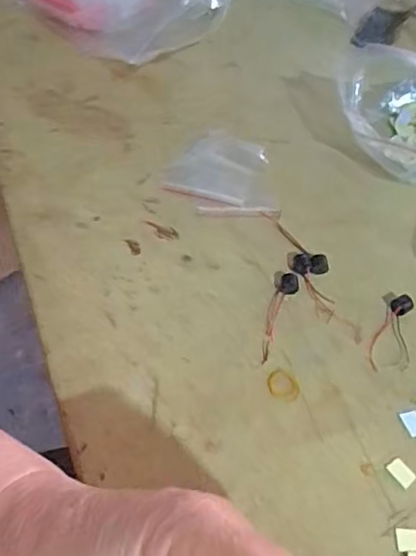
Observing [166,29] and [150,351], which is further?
[166,29]

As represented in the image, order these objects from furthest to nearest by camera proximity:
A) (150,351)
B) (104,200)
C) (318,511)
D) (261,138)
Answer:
1. (261,138)
2. (104,200)
3. (150,351)
4. (318,511)

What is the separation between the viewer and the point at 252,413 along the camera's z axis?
0.33 m

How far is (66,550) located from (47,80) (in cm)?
41.6

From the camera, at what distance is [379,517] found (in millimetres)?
307

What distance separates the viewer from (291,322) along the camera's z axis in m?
0.37

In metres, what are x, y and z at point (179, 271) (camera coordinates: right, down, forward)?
(-0.019, -0.005, 0.392)

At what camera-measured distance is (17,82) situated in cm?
50.8

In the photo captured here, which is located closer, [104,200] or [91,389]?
[91,389]

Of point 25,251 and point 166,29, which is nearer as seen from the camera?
point 25,251

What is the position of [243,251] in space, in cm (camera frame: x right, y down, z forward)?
(2.5, -1.9, 40.6)

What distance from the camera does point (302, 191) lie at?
43.9 cm

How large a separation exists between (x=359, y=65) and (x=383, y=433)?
290 millimetres

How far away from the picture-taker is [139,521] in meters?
0.19

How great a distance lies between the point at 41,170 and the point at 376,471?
0.31 metres

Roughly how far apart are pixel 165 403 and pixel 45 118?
27.0 cm

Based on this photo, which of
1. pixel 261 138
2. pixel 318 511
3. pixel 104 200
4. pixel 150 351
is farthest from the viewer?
pixel 261 138

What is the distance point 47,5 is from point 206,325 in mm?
375

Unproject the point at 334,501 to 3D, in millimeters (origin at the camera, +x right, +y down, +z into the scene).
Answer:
(66, 117, 309)

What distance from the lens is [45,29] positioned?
555 mm

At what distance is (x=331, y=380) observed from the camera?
34.9cm

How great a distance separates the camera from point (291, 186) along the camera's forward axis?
17.38 inches

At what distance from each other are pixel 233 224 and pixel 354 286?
9.7cm
